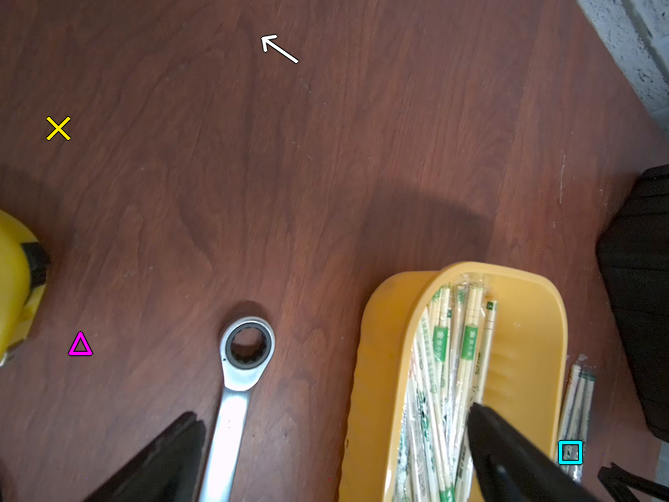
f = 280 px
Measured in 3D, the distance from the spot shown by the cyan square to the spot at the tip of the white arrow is 514 mm.
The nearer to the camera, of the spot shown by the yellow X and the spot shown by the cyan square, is the spot shown by the yellow X.
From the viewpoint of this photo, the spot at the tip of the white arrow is 171 mm away.
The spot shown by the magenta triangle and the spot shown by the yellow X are 95 mm apart.
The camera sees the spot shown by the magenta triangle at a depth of 139 mm.
